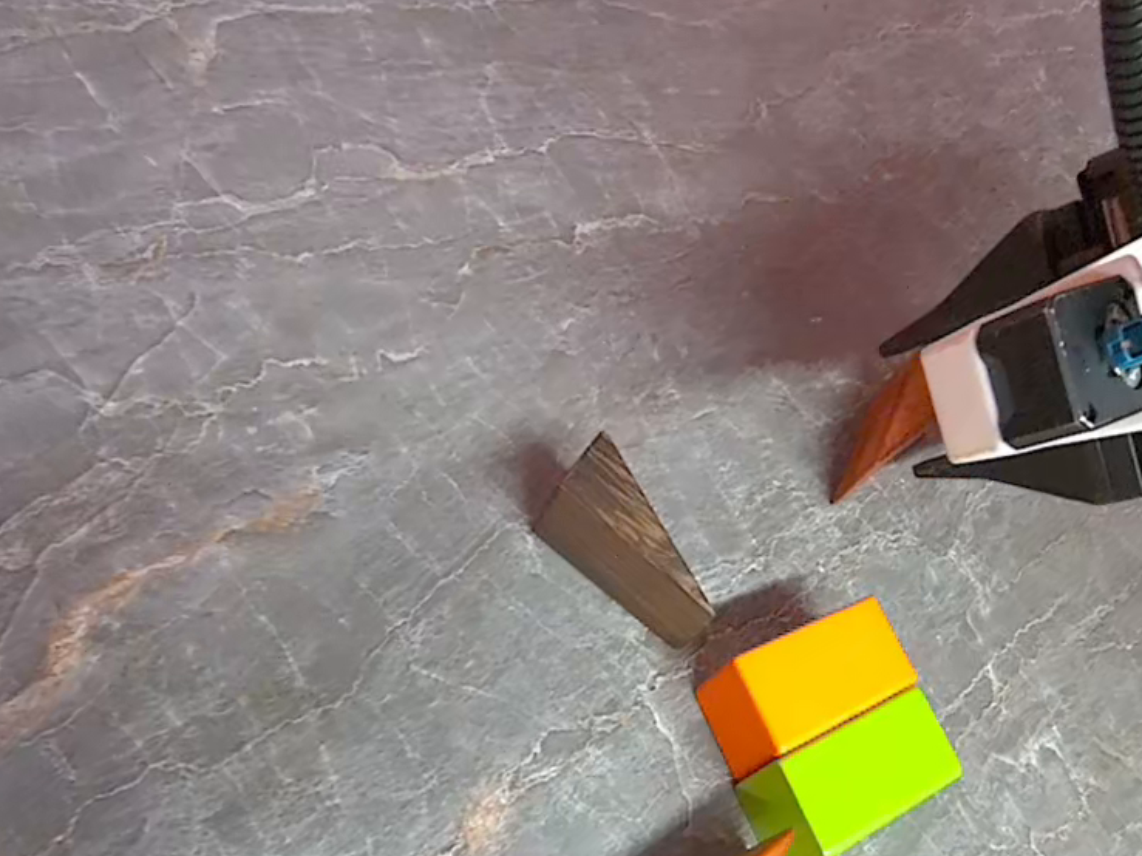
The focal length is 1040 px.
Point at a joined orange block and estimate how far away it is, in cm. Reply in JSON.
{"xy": [796, 686], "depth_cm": 31.1}
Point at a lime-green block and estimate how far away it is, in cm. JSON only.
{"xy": [838, 788], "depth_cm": 30.3}
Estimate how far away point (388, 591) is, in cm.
30.2
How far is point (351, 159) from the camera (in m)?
0.359
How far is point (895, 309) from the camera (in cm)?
44.8
